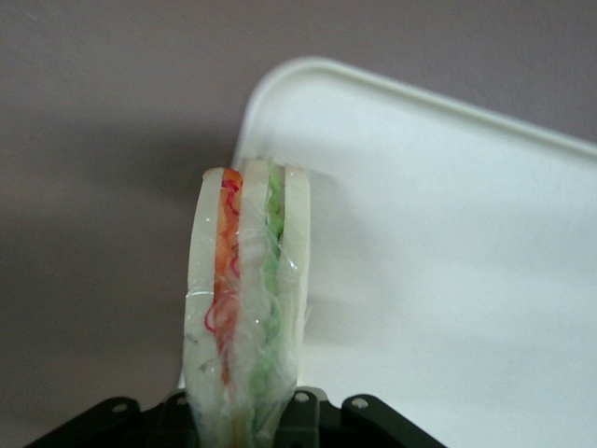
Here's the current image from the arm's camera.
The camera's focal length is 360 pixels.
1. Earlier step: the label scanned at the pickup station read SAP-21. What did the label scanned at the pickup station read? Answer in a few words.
SAP-21
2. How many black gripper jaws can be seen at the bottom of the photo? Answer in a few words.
Two jaws.
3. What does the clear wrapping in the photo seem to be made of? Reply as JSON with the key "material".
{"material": "plastic"}
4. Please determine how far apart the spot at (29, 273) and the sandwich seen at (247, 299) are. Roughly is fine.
Around 7 inches, point to point.
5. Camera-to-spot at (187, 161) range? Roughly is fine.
Roughly 8 inches.
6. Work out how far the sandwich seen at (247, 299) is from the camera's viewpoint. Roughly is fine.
Approximately 5 inches.
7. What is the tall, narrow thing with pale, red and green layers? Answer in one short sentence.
It is a sandwich in clear wrapping.
